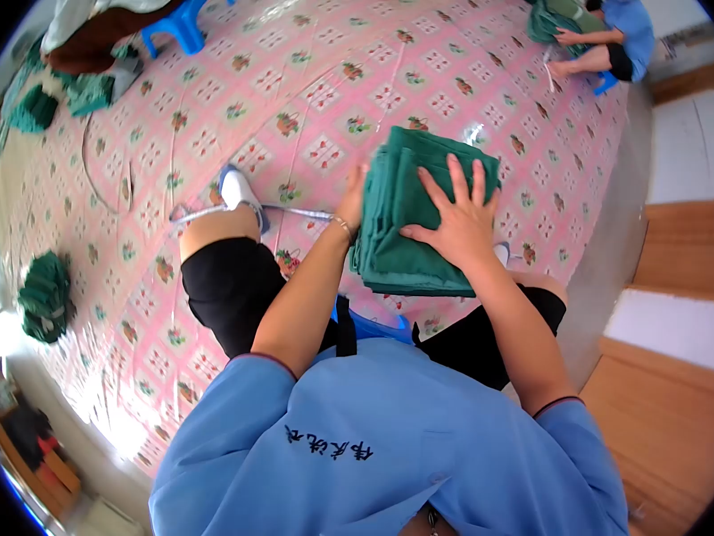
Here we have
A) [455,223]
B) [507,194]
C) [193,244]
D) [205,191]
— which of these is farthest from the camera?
[507,194]

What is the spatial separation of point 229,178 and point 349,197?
0.465 meters

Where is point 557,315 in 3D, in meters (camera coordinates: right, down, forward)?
(0.363, 0.090, 0.395)

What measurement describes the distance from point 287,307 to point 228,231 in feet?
0.427

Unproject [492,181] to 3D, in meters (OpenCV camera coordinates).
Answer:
(0.210, -0.134, 0.375)

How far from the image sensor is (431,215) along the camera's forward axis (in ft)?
1.268

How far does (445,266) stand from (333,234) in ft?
0.543

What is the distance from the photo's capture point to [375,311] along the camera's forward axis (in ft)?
2.657

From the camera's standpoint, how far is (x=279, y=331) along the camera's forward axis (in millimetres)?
326

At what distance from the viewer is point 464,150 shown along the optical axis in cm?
37.1

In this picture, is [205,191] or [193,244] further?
[205,191]

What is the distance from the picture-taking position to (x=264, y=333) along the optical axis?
0.325m

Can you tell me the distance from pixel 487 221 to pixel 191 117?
3.021ft

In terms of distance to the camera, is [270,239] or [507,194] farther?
[507,194]

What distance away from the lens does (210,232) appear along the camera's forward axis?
31.6 centimetres

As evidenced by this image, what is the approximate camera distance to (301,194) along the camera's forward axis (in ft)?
2.489

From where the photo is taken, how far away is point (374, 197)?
1.220 ft

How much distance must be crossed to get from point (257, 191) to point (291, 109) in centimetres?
28.3

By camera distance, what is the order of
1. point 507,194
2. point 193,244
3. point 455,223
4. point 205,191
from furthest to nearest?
point 507,194 > point 205,191 > point 455,223 > point 193,244

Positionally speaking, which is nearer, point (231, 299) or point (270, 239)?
point (231, 299)

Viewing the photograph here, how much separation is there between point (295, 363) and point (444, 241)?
25.8cm

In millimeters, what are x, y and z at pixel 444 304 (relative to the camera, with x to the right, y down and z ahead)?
(278, 117, 838)

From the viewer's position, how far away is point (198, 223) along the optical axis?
12.78 inches
